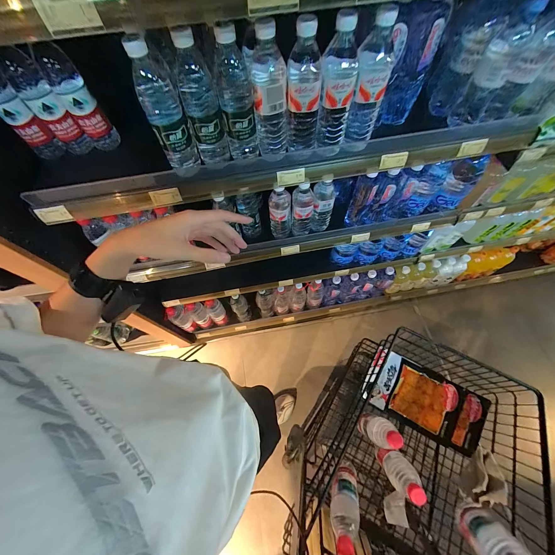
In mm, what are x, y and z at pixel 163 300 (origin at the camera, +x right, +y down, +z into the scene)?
(-499, 103, 1074)

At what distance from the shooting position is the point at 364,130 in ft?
1.742

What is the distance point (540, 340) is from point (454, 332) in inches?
17.36

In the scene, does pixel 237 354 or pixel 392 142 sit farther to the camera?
pixel 237 354

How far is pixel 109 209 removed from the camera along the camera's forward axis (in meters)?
0.587

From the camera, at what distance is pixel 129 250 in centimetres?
31.8

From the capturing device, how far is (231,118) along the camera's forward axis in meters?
0.483

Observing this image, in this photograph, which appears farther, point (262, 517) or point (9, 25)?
point (262, 517)

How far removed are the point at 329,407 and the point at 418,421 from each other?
1.724 feet

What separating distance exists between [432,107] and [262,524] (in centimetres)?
181.9

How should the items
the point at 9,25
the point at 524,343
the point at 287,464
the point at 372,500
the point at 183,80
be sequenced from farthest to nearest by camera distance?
the point at 524,343
the point at 287,464
the point at 372,500
the point at 183,80
the point at 9,25

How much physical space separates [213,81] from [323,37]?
20.1 cm

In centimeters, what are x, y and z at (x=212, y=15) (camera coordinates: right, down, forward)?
(-9.3, -37.4, 34.9)

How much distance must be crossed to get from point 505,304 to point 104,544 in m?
1.975

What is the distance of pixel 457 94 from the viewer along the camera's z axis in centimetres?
56.5

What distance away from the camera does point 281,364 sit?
1.479m

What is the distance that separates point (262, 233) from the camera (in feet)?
2.650

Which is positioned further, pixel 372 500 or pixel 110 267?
pixel 372 500

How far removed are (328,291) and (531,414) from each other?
2.686 ft

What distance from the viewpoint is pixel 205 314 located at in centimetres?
125.7

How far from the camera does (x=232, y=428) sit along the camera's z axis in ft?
1.313

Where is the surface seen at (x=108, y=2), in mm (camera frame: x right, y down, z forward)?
(-225, -366, 325)

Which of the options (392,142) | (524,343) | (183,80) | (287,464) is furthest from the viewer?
(524,343)
